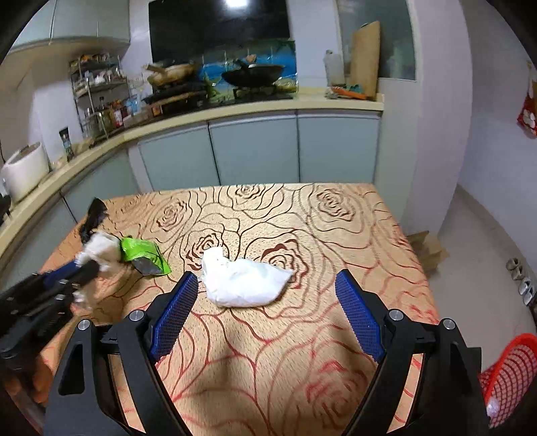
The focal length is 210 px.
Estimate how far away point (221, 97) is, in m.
1.104
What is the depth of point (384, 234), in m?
0.235
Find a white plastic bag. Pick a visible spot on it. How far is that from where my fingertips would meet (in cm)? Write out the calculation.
Where the fingertips would meet: at (268, 277), depth ~ 12.9 cm
White plastic bag: at (243, 282), depth ~ 17.0 cm
Ahead = object depth - fingertip depth = 17.0 - 12.9 = 4.1 cm
Right of the fingertips ~ -2.1 cm
Down from the fingertips ~ 1.6 cm
Straight-line distance = sqrt(ahead**2 + right**2 + down**2) = sqrt(4.1**2 + (-2.1)**2 + 1.6**2) = 4.9 cm
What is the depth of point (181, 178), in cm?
89.4
